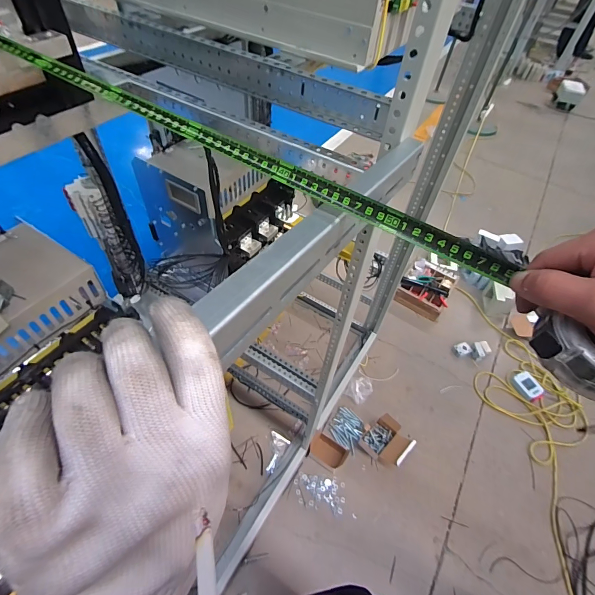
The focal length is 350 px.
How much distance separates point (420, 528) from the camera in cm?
142.4

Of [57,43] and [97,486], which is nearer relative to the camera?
[97,486]

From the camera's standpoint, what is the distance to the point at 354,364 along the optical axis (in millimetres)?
1782

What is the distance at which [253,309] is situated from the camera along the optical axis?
22.1 cm

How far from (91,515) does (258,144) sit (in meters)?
0.54

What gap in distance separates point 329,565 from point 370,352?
0.96m

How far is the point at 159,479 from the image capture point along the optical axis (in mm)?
140

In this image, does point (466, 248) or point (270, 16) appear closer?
point (466, 248)

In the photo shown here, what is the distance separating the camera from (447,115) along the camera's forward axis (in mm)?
1052

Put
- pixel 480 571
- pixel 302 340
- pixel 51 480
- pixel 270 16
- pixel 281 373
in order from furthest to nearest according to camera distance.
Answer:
1. pixel 302 340
2. pixel 480 571
3. pixel 281 373
4. pixel 270 16
5. pixel 51 480

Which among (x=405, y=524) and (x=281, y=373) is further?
(x=405, y=524)

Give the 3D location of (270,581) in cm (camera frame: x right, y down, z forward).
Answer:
(-10.0, 104.3, 128.6)

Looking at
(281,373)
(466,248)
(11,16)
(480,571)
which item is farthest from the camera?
(480,571)

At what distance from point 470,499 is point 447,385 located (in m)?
0.54

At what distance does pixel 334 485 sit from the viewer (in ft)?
4.83

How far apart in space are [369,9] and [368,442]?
1.55 meters

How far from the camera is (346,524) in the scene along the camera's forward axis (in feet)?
4.61

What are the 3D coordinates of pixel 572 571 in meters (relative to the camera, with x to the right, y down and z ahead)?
(1.125, 1.117, 1.430)

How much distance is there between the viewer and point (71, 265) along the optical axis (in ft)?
2.45

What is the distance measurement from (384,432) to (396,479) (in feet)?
0.65

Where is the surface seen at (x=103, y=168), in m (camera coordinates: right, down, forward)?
(-0.488, -0.326, 0.882)

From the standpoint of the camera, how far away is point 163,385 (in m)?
0.14

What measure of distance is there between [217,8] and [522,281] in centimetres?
66.2
